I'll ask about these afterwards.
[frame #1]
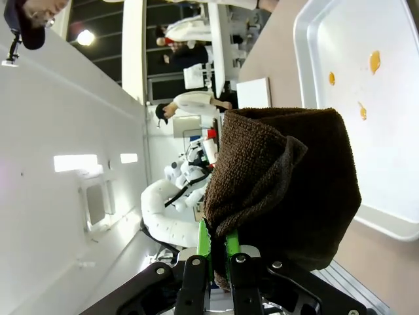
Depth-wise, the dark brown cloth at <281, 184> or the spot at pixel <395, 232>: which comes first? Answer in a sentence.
The closer one is the dark brown cloth at <281, 184>.
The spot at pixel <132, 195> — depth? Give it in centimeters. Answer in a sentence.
It's roughly 458.0 centimetres from the lens.
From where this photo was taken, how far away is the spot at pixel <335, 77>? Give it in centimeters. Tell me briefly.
About 34.5 centimetres from the camera.
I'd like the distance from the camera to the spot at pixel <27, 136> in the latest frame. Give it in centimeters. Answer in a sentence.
The camera is 176.1 centimetres from the spot at pixel <27, 136> in the latest frame.
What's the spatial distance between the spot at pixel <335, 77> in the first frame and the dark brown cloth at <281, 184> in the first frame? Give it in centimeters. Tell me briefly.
About 32.3 centimetres apart.
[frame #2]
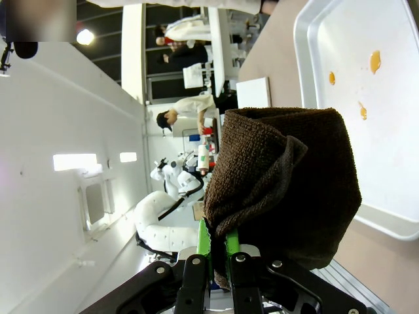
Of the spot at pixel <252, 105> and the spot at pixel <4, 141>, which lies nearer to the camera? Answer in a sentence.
The spot at pixel <252, 105> is nearer the lens.
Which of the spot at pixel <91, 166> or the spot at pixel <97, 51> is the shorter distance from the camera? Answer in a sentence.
It's the spot at pixel <91, 166>.
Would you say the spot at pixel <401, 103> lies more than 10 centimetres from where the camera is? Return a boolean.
true
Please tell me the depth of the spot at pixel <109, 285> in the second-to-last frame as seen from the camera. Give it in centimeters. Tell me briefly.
Looks like 293.2 centimetres.
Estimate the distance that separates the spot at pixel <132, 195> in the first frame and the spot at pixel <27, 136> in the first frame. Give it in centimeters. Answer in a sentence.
The distance is about 296.9 centimetres.
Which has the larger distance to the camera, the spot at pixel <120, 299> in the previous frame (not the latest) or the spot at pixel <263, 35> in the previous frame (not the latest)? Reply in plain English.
The spot at pixel <263, 35> in the previous frame (not the latest), I'd say.
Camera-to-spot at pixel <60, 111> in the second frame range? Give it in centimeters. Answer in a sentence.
I'd estimate 235.4 centimetres.
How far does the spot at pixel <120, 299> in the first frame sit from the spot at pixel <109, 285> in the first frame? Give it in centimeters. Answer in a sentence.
My estimate is 362.0 centimetres.
